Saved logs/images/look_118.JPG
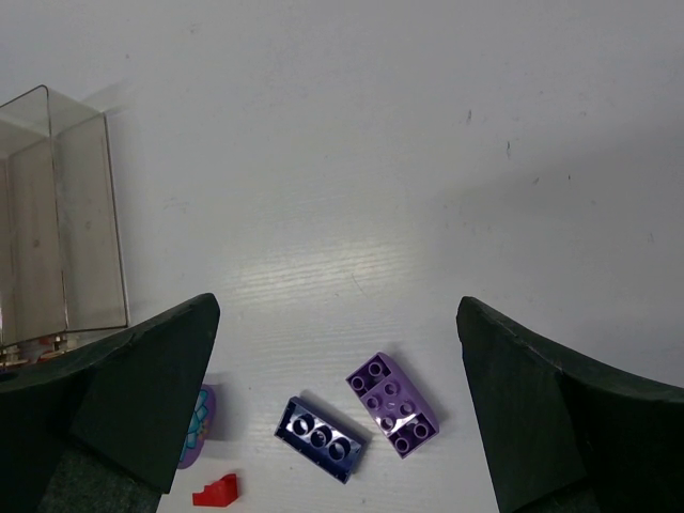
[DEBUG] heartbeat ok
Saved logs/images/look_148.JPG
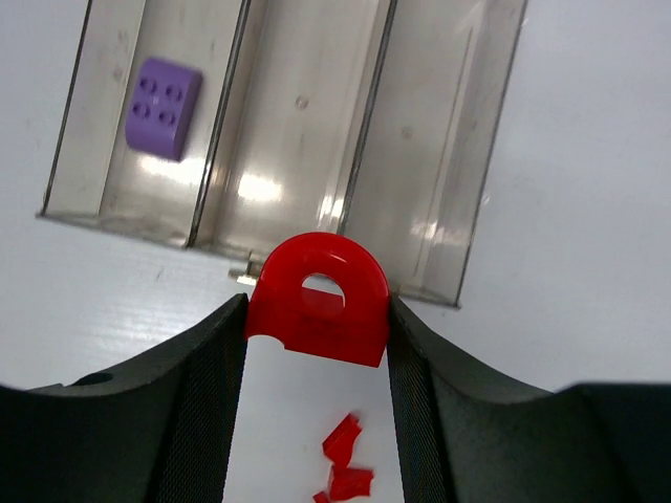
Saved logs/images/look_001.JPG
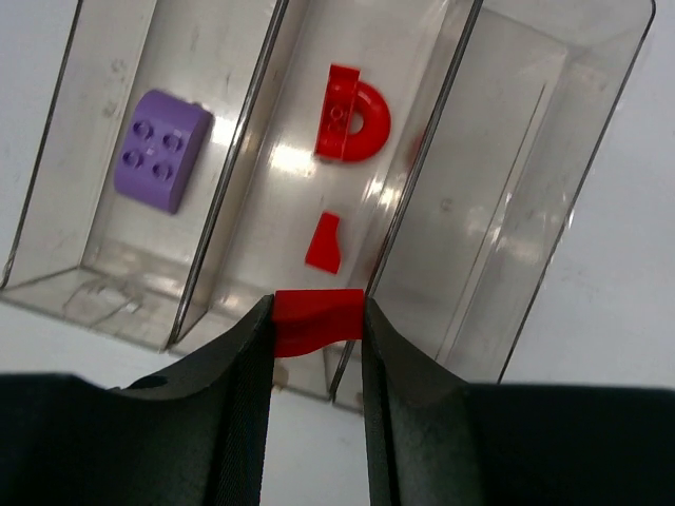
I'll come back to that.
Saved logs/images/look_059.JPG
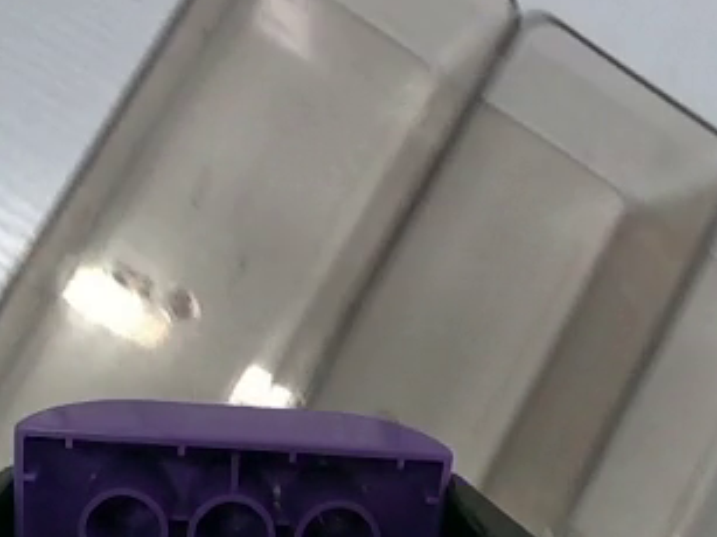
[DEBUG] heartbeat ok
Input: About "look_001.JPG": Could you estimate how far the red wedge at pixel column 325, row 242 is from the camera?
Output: around 229 millimeters
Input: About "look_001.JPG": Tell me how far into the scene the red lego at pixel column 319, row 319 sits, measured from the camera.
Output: around 138 millimeters
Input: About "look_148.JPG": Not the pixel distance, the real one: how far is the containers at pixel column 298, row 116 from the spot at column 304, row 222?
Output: around 73 millimeters
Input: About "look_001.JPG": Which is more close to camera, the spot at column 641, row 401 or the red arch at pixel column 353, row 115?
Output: the spot at column 641, row 401
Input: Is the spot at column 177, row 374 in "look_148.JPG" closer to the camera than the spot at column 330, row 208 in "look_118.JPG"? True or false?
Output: true
